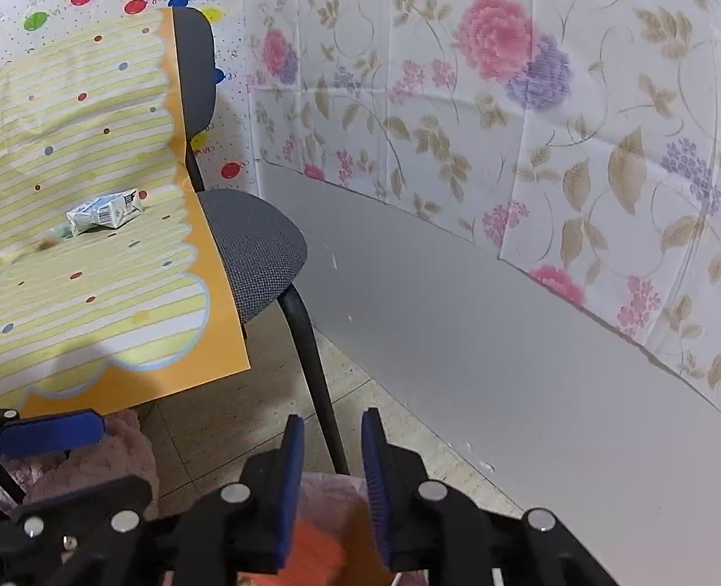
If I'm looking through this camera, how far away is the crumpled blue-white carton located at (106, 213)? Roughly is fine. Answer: 39 centimetres
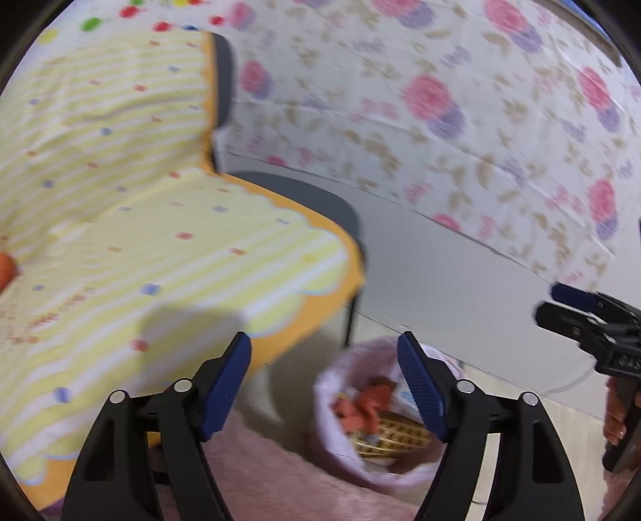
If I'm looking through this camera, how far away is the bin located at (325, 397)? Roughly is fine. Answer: 33 centimetres
